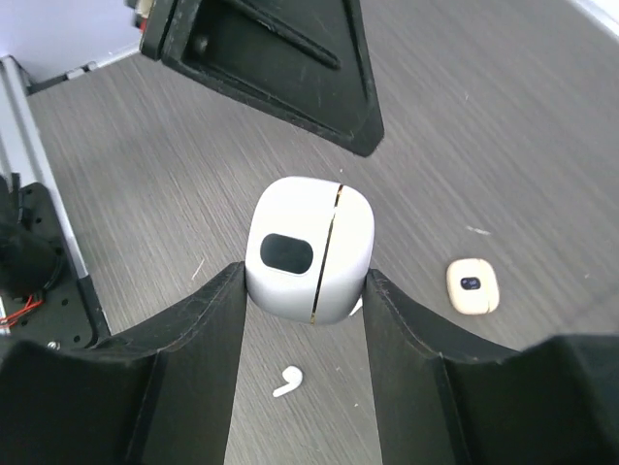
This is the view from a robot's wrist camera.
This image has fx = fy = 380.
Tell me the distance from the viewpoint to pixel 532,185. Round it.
41 cm
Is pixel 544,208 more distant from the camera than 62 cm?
no
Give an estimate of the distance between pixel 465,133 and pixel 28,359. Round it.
47 cm
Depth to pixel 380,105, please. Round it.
46 cm
